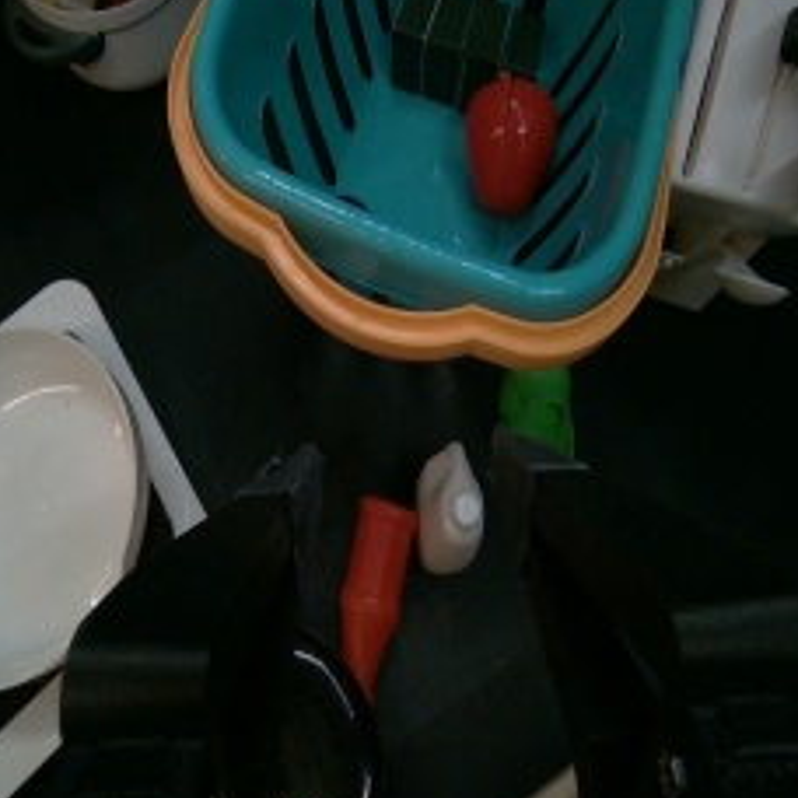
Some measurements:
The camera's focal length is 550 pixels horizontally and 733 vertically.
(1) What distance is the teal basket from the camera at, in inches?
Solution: 13.1 in
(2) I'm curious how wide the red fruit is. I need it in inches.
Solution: 1.7 in
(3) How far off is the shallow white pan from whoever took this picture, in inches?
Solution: 10.1 in
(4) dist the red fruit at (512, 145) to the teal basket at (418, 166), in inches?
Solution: 2.5 in
